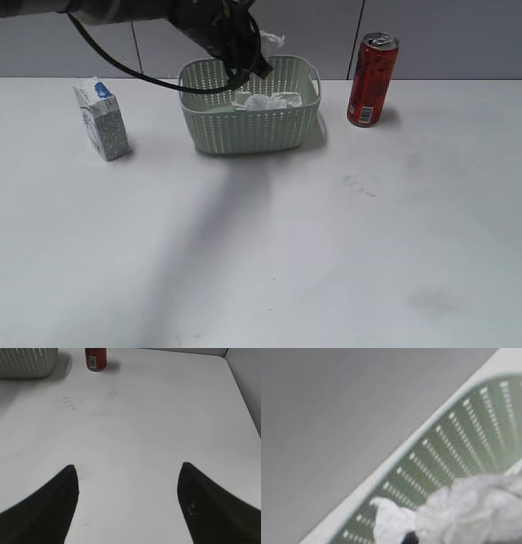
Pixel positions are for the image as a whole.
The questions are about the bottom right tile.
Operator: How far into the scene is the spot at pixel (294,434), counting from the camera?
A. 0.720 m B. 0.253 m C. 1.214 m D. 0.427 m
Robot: B
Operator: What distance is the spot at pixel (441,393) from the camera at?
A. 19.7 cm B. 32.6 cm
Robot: B
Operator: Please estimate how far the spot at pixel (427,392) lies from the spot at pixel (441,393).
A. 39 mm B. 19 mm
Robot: B
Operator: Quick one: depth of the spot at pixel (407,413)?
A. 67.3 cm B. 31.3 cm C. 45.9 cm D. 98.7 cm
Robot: B
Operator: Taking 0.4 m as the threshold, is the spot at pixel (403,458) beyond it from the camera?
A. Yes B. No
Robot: B
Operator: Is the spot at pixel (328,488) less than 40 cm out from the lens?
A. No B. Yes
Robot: B
